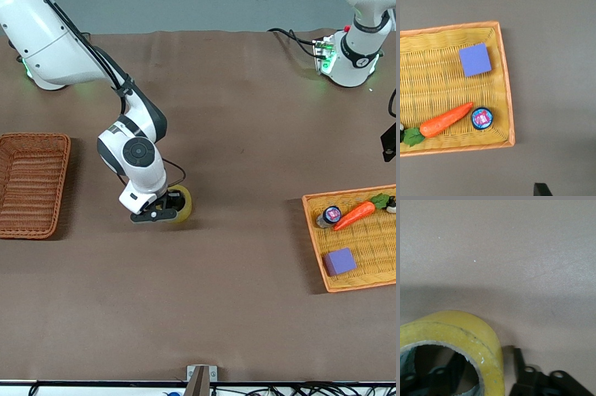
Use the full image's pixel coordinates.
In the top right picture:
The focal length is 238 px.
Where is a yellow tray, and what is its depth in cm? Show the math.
Position in the image: (422, 93)
Opposite edges: (412, 30), (426, 153)
Span in pixels = sqrt((426 - 412)^2 + (153 - 30)^2) = 124 px
Actual span: about 27.6 cm
Distance = focal length * actual span / span in pixels = 238 * 27.6 / 124 = 53.0 cm
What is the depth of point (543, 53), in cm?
58.3
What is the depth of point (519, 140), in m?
0.603
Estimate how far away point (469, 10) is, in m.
0.571
